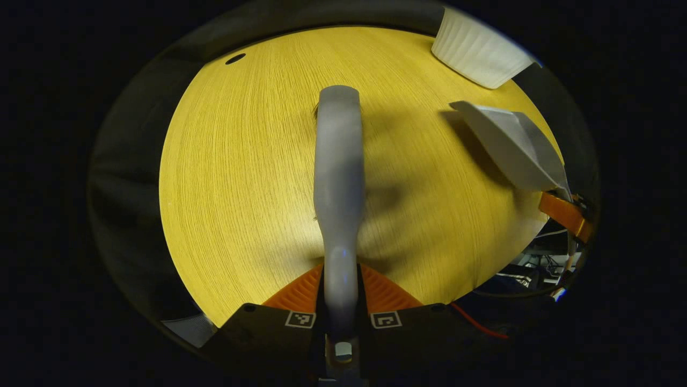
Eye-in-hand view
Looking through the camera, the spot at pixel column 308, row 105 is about 16.0 cm away.
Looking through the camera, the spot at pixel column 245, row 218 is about 14.1 cm away.
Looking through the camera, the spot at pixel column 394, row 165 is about 16.1 cm away.
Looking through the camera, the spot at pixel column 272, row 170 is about 14.8 cm away.
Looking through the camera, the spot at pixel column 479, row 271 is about 15.3 cm away.
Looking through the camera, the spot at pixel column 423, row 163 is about 16.3 cm away.
